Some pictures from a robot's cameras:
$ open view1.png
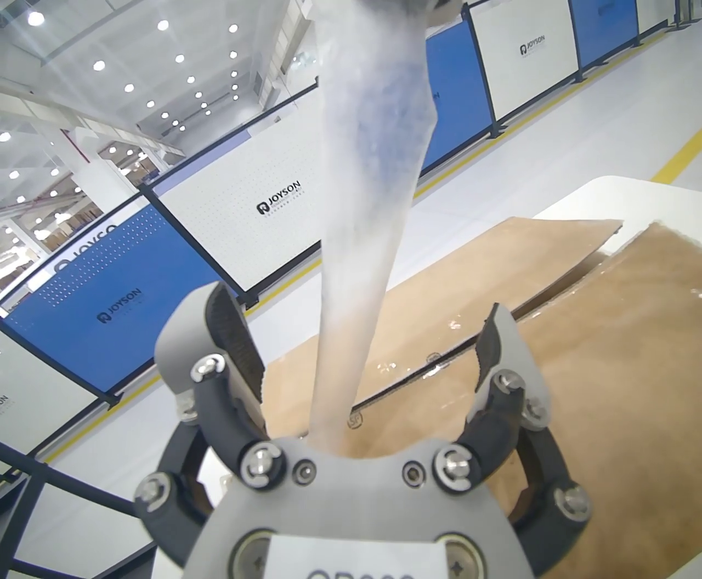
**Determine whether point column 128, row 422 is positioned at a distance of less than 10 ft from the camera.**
Yes

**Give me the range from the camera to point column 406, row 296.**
0.8 ft

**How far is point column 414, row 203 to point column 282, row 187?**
3.7 ft

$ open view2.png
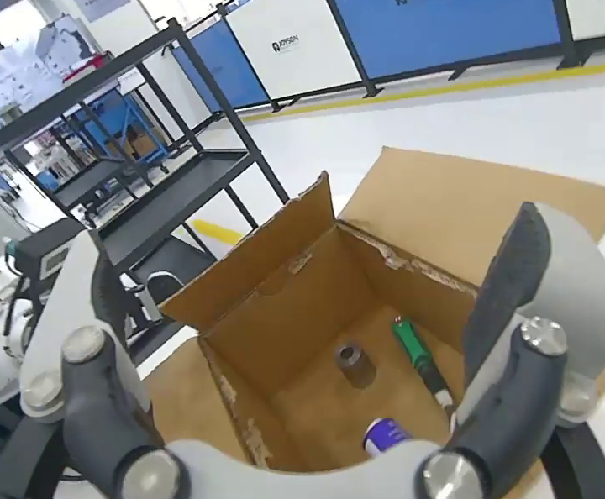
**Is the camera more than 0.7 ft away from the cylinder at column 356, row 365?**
Yes

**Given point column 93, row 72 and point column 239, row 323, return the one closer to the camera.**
Point column 239, row 323

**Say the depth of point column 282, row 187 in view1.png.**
6.9 ft

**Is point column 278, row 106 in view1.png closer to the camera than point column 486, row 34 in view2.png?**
Yes

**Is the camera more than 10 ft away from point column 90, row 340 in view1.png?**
No

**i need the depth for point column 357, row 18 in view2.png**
9.0 ft

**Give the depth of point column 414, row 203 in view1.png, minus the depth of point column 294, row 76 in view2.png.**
-4.5 ft

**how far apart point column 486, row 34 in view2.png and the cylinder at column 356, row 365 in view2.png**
8.0 ft

